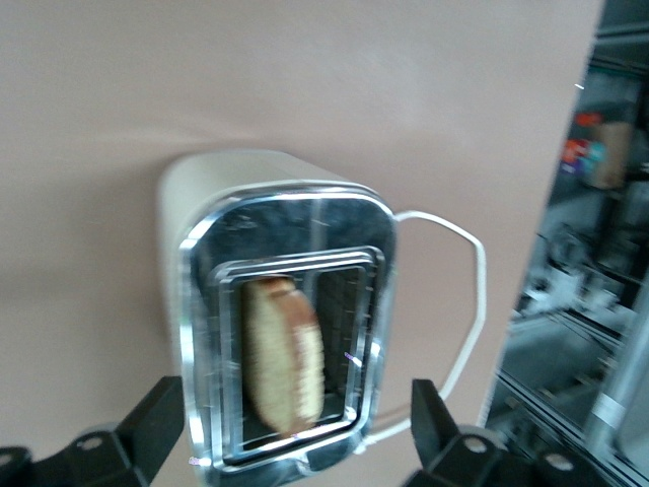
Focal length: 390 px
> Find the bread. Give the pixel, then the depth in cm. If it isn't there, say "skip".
x=283, y=354, 23.4 cm
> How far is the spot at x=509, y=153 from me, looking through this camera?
Approximately 54.2 cm
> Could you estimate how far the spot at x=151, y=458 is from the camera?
Approximately 12.2 cm
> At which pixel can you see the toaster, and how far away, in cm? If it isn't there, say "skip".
x=202, y=194, 23.9 cm
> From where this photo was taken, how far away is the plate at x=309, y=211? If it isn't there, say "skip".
skip
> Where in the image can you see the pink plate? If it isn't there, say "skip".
skip
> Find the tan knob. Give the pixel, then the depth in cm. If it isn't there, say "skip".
skip
